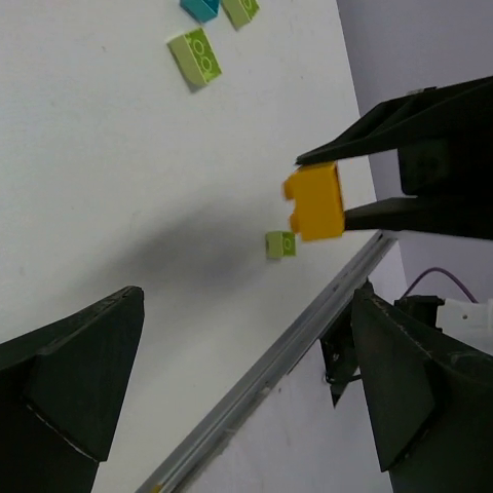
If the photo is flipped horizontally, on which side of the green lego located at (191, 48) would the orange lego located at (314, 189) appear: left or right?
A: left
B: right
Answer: A
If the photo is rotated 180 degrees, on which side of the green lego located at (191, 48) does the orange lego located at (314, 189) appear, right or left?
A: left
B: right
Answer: A
